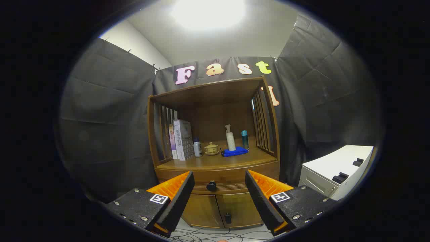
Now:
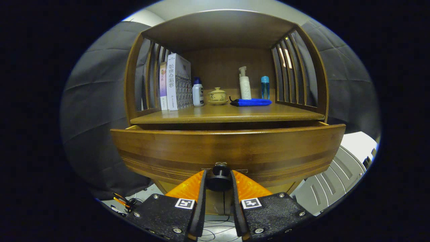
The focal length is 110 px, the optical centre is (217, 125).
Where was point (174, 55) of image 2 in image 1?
[178, 121]
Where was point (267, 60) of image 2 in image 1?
[247, 112]
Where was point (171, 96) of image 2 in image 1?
[180, 151]
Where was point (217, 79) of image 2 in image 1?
[211, 132]
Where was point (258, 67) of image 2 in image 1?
[240, 118]
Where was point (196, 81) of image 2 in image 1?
[195, 139]
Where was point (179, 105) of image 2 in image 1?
[186, 157]
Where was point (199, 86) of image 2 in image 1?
[197, 143]
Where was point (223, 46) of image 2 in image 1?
[213, 105]
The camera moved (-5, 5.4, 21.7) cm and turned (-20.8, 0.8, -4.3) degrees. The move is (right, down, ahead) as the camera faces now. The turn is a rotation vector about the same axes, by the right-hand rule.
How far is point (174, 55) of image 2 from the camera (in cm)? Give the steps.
Match in image 1: (178, 121)
Lens distortion: too large to triangulate
Depth by eye: about 29.1 cm
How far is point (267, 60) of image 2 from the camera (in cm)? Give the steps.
Match in image 1: (247, 112)
Lens distortion: too large to triangulate
Depth by eye: about 44.1 cm
